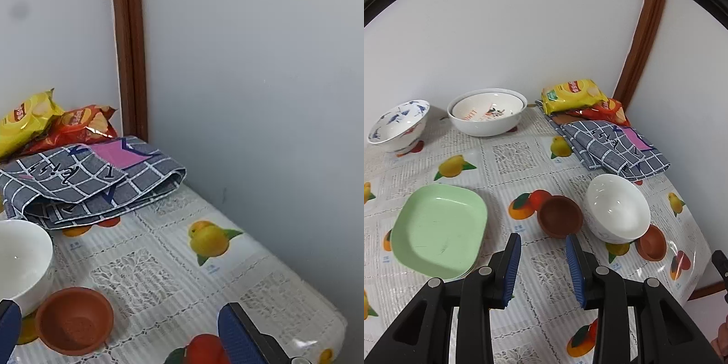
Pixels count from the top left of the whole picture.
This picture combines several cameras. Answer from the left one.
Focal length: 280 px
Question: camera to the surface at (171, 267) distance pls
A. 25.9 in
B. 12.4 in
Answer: B

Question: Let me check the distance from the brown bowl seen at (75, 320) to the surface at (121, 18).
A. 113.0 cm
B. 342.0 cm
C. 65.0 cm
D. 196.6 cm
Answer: C

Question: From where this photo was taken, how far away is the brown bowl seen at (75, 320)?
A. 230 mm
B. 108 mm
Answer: A

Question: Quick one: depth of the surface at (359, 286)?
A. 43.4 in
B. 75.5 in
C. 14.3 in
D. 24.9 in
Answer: C

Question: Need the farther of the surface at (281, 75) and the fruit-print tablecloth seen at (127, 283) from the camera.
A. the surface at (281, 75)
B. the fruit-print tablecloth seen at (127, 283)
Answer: A

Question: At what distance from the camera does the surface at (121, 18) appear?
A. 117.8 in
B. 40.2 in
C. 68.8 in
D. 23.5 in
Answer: D

